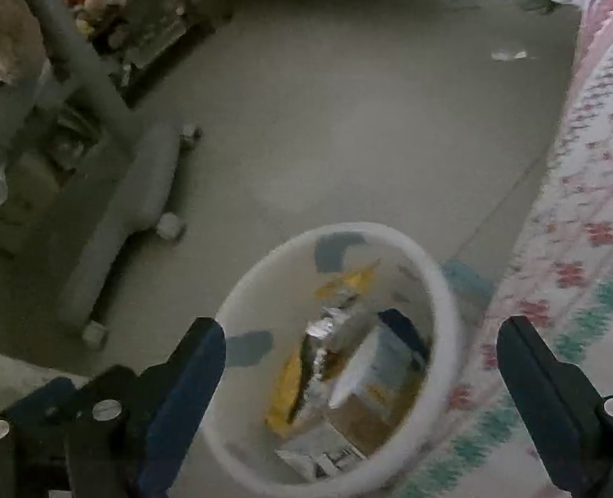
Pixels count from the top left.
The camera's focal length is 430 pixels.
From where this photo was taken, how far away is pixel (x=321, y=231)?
11.9 inches
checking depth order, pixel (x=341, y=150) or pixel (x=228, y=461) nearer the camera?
pixel (x=228, y=461)
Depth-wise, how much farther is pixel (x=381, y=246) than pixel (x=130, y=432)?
8.0 inches
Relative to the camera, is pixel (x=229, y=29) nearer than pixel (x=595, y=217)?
no
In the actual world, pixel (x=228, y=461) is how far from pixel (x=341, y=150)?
24.5 inches
